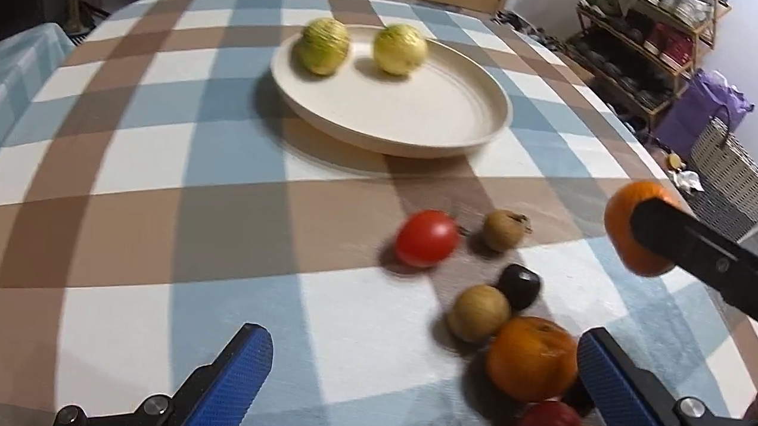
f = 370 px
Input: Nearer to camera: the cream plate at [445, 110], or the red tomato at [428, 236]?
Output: the red tomato
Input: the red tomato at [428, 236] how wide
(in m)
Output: 0.031 m
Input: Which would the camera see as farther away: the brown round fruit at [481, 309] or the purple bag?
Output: the purple bag
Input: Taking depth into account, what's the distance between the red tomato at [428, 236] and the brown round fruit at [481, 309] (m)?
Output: 0.052 m
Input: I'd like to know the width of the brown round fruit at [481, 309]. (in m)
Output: 0.033 m
